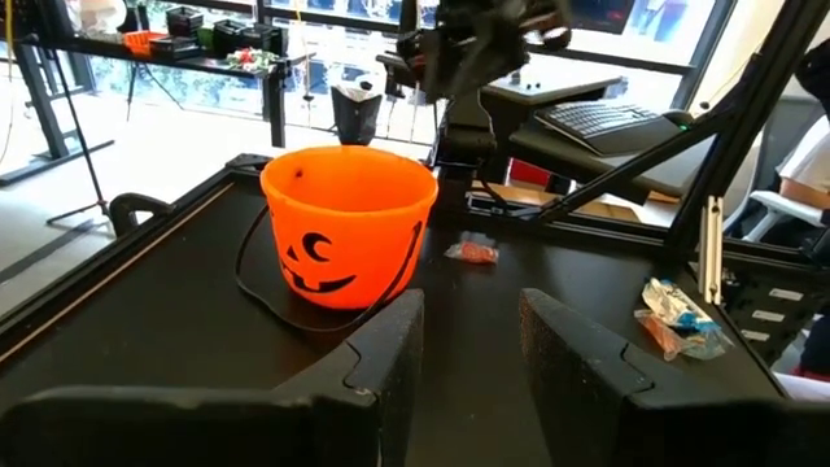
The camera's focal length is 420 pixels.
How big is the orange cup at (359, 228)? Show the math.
Real span ≈ 14.6 cm
Endpoints: (272, 228), (424, 228)
Span in pixels = 424 - 272 = 152 px
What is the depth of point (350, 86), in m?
3.145
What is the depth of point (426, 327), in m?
0.449
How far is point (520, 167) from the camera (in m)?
0.966
